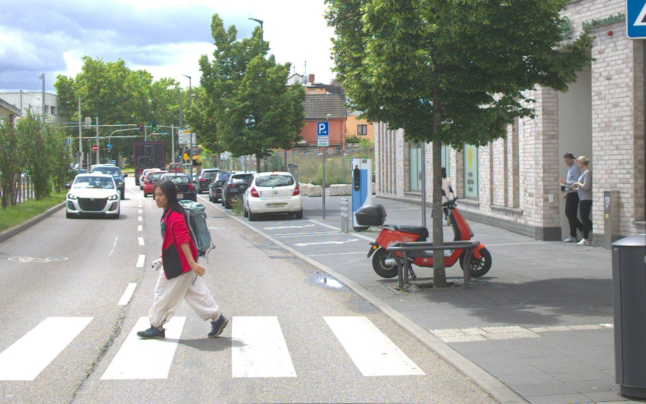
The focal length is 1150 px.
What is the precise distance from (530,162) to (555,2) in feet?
39.5

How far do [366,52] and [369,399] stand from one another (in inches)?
315

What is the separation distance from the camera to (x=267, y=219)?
118 feet

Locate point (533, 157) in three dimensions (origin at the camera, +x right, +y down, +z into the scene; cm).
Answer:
(454, -86, 2460)

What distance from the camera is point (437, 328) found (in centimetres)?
1168

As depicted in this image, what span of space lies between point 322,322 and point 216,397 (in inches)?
172

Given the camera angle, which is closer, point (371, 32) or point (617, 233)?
point (371, 32)

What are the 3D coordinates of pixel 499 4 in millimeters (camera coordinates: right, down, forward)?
(2243, -2419, 14488)

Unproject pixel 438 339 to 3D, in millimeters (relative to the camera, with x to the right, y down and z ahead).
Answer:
(1110, 1325, 10874)

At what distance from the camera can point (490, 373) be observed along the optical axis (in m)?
8.82

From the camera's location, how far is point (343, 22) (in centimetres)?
1566

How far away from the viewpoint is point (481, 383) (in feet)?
28.2

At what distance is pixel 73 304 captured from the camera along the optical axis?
1399cm

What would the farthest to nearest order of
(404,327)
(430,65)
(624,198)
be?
(624,198), (430,65), (404,327)

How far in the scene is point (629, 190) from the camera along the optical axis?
66.8 ft

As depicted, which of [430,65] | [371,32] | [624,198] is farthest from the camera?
[624,198]

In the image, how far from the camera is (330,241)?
25465mm

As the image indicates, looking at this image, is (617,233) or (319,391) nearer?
(319,391)

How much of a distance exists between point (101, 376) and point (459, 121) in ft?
25.7

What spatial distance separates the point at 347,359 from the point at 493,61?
6032mm

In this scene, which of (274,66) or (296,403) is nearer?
(296,403)

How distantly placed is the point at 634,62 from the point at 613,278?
555 centimetres

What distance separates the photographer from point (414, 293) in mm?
14933
